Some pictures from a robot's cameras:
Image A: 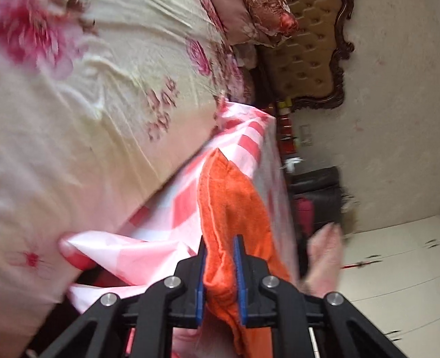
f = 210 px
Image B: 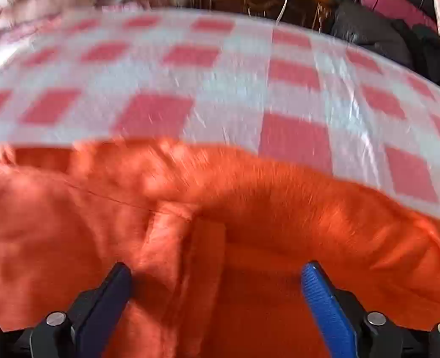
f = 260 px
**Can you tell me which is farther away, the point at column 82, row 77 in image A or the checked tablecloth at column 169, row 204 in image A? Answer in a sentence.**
That's the checked tablecloth at column 169, row 204 in image A.

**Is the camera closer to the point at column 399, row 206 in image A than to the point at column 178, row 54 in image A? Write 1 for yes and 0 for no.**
0

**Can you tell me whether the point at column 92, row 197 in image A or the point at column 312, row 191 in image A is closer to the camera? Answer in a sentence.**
The nearer one is the point at column 92, row 197 in image A.

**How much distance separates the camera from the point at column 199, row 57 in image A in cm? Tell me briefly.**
Maybe 50.6 cm.

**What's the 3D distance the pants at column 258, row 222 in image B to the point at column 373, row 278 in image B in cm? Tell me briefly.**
Just about 7.4 cm.

